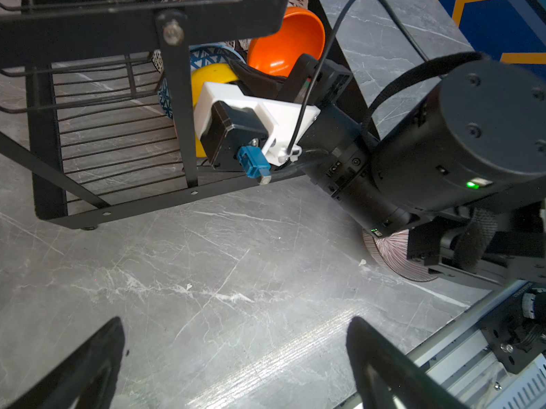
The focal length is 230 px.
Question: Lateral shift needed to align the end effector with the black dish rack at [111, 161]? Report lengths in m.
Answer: That's 0.17 m to the left.

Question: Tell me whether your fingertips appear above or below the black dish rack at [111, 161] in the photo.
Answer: The fingertips appear below the black dish rack at [111, 161] in the photo.

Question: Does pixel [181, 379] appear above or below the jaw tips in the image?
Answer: Pixel [181, 379] appears below the jaw tips in the image.

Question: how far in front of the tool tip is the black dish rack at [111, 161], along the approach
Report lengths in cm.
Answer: Still 24 cm.

